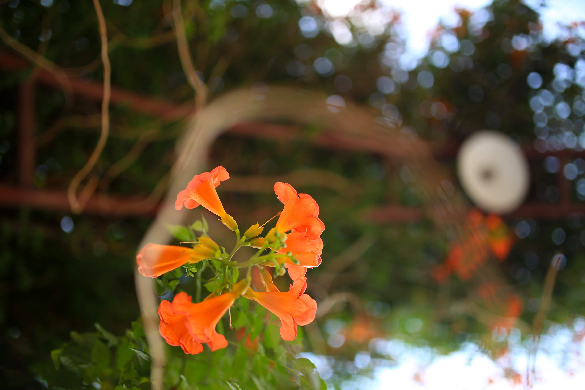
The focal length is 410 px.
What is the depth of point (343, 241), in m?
1.538
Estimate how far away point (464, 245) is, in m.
1.530
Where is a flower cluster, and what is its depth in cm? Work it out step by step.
Location: (271, 252)
Endpoints: (159, 310), (320, 220)
Span in pixels = sqrt((320 - 159)**2 + (310 - 220)**2) = 184 px
True span ~ 16.1 cm
Depth = focal length * true span / span in pixels = 410 * 16.1 / 184 = 35.9 cm
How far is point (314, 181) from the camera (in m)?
1.459
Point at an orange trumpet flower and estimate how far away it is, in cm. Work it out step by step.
Location: (172, 256)
Endpoints: (137, 264), (219, 247)
Span in pixels = sqrt((219 - 137)**2 + (264 - 247)**2) = 84 px
True span ~ 7.0 cm
Depth = focal length * true span / span in pixels = 410 * 7.0 / 84 = 34.2 cm
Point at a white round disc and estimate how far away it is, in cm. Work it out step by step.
Location: (493, 171)
Endpoints: (474, 133), (512, 210)
Span in pixels = sqrt((512 - 474)**2 + (210 - 133)**2) = 86 px
True span ~ 33.6 cm
Depth = focal length * true span / span in pixels = 410 * 33.6 / 86 = 160.2 cm
